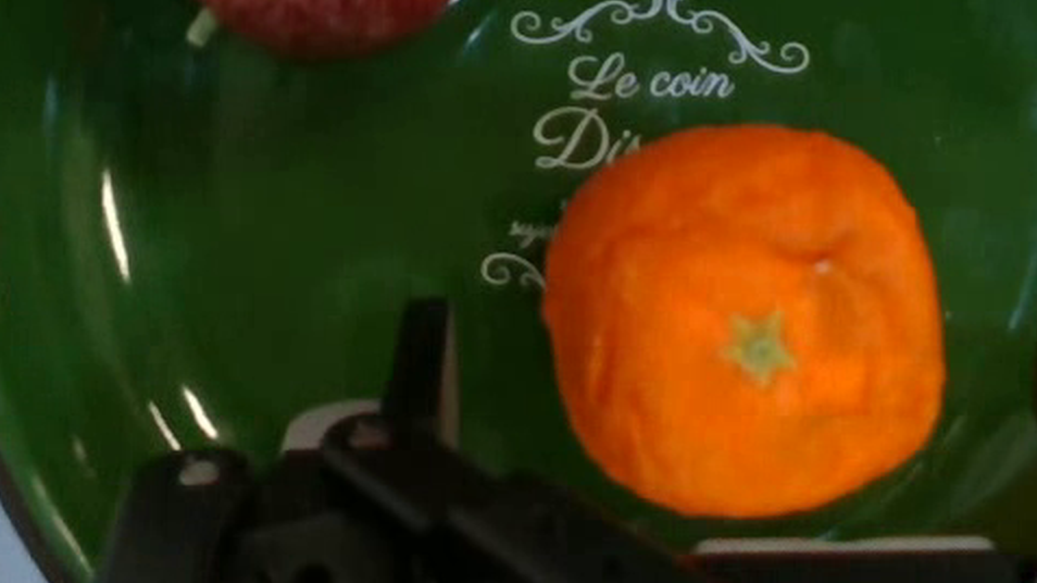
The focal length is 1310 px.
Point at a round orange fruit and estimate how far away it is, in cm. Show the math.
Position in the image: (742, 309)
Edges: (708, 129), (778, 512)
Span in pixels = √((778 − 708)² + (512 − 129)²) = 389 px
True span ≈ 5.6 cm
Distance from the camera = focal length × true span ÷ span in pixels = 1310 × 5.6 ÷ 389 = 18.9 cm
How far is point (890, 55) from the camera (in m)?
0.239
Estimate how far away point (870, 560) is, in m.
0.109
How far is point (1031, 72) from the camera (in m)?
0.239
